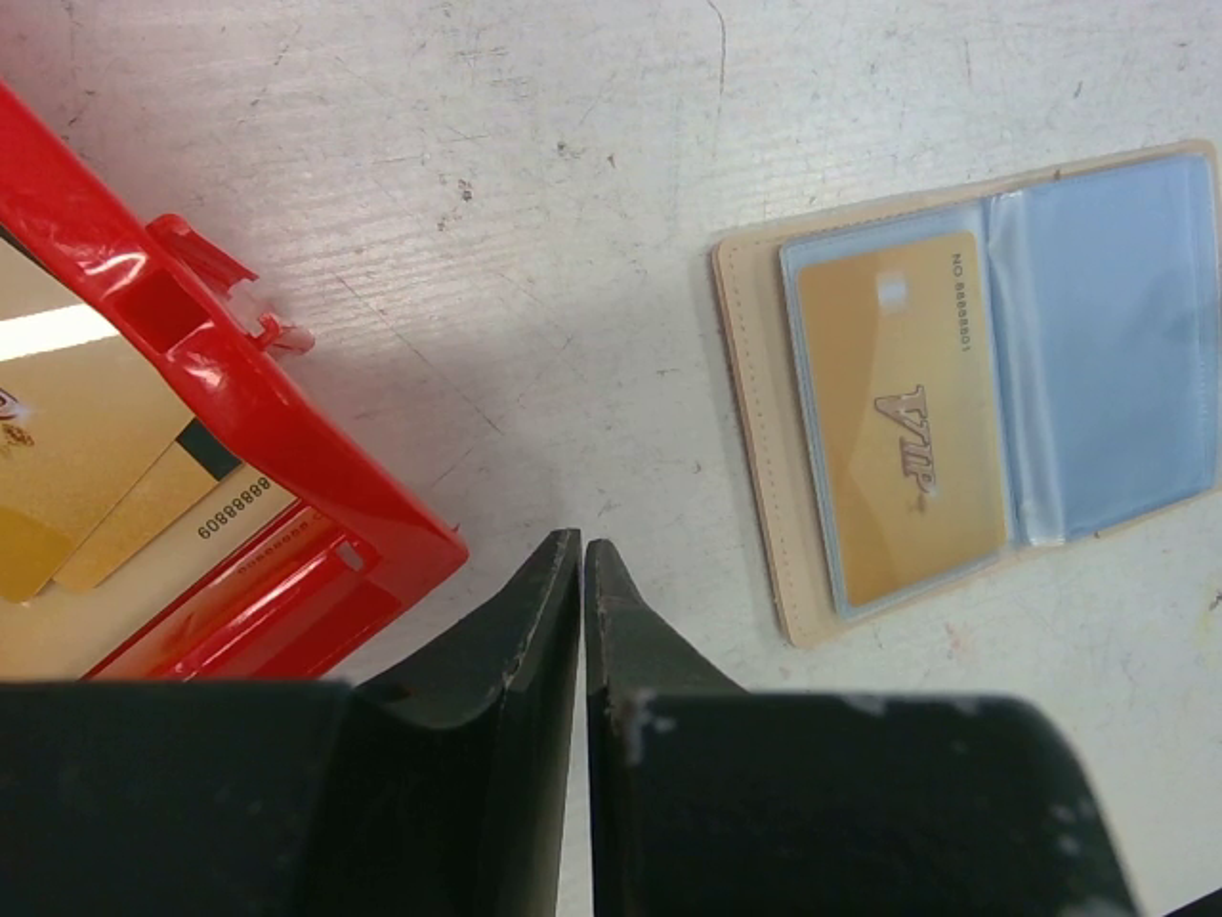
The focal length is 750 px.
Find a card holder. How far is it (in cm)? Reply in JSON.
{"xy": [1033, 319], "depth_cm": 19.6}
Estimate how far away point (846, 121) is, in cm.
18.3
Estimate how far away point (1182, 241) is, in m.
0.204
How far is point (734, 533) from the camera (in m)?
0.189
